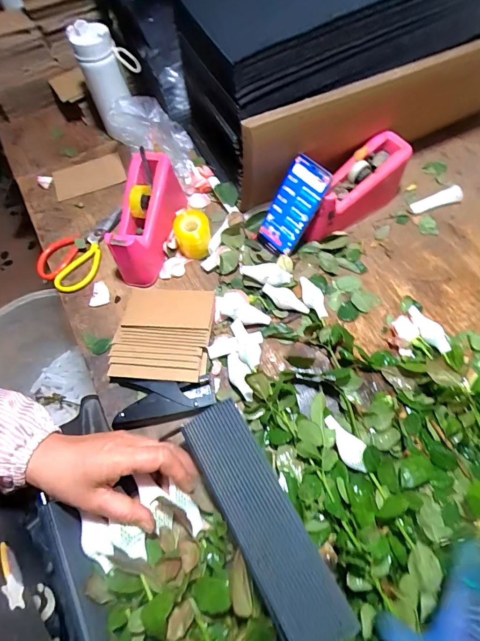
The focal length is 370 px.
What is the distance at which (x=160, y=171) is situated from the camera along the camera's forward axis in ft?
2.108

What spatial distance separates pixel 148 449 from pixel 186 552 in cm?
11.0

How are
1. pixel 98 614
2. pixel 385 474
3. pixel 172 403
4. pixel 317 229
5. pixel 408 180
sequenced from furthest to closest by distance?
pixel 408 180
pixel 317 229
pixel 172 403
pixel 385 474
pixel 98 614

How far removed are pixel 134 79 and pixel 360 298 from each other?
2.007 feet

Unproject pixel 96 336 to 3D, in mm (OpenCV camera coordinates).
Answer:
(-242, 26, 616)

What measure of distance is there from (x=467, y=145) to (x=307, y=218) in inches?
17.51

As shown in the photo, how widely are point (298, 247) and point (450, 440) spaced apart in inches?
14.77

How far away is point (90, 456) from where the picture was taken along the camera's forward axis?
349 mm

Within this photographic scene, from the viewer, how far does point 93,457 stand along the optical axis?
349 mm

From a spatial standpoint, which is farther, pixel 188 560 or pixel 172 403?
pixel 172 403

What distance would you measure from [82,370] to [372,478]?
1200mm

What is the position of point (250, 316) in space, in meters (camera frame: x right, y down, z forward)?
(0.016, -0.006, 0.588)

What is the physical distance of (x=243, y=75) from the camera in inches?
19.97

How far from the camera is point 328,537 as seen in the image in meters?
0.460

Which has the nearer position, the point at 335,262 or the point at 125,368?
the point at 125,368

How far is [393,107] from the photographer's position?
0.595 meters

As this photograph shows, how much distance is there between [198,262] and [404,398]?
403 millimetres

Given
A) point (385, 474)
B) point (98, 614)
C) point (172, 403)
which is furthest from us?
point (172, 403)

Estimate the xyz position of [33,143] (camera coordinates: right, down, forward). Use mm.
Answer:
(-464, -398, 823)

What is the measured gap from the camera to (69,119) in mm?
862

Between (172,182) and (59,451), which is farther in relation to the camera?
(172,182)

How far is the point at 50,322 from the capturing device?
1167 millimetres

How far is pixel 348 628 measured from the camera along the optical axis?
0.959ft
